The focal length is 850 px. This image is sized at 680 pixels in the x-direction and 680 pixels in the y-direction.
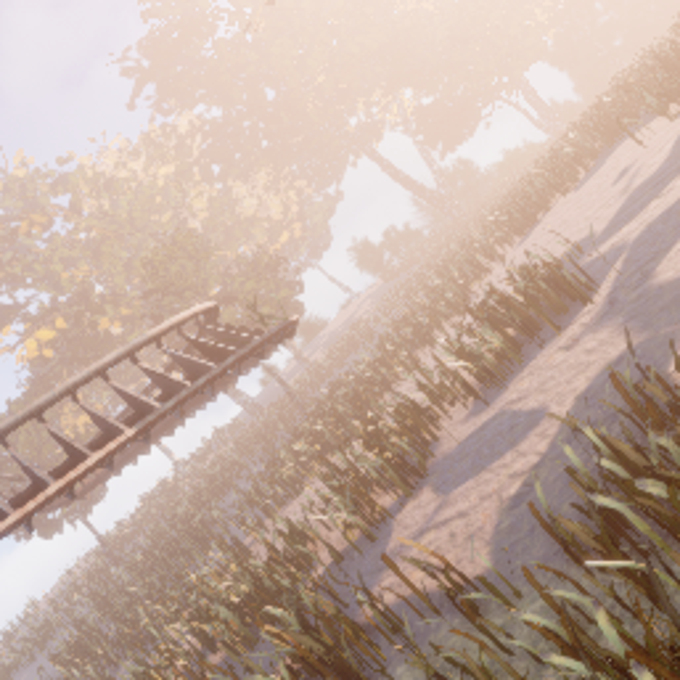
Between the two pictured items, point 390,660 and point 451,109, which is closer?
point 390,660

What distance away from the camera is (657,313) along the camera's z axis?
1335 cm

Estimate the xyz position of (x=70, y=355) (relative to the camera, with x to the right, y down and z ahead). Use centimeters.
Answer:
(-1846, 108, 5499)

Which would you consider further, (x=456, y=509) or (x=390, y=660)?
(x=456, y=509)

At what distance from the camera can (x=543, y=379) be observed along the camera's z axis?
585 inches

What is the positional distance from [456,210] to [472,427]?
174ft

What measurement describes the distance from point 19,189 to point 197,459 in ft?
85.8

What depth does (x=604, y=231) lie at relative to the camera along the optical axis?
20178 millimetres

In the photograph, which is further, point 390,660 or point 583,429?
point 390,660

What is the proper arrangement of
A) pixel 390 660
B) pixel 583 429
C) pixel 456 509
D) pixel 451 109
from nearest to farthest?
1. pixel 583 429
2. pixel 390 660
3. pixel 456 509
4. pixel 451 109

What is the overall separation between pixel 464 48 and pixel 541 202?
114 feet

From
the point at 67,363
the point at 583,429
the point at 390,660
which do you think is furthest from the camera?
the point at 67,363

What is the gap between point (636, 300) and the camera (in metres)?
14.3

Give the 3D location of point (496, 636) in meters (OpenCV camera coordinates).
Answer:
(1.60, 3.22, 9.63)

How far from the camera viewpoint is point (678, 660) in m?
7.00

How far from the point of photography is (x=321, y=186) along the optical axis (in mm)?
77853

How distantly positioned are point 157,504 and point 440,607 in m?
56.2

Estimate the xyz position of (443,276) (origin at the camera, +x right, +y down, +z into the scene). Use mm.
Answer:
(4071, -2724, 37607)

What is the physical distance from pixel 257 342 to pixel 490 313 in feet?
18.5

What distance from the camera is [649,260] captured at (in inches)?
605

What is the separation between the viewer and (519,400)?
15029 mm

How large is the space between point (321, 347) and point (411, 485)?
57885mm

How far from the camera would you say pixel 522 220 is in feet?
105
